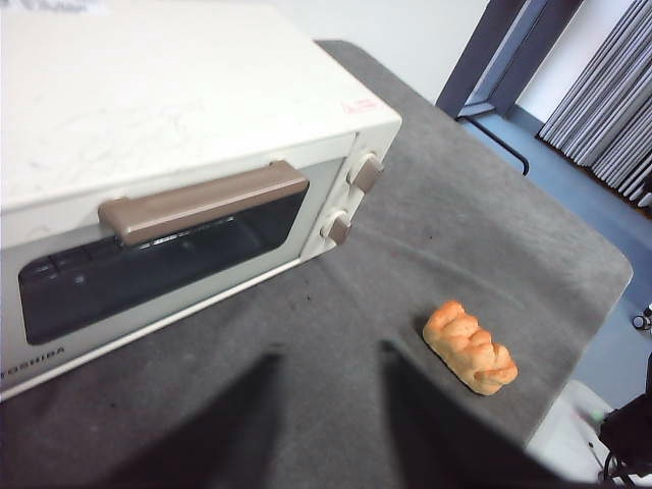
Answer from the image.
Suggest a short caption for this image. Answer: Bread beside a toaster oven
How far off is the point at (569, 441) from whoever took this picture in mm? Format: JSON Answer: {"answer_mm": 503}
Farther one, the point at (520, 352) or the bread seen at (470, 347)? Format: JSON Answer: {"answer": "point at (520, 352)"}
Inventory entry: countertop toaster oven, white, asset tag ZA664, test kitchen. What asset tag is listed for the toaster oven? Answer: The asset tag listed is ZA664.
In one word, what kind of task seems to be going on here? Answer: Cooking
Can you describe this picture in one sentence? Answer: A white toaster oven with a brown handle and two knobs sits on a dark grey table, with a small braided piece of bread lying in front of it to the right.
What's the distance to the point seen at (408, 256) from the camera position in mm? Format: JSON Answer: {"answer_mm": 624}
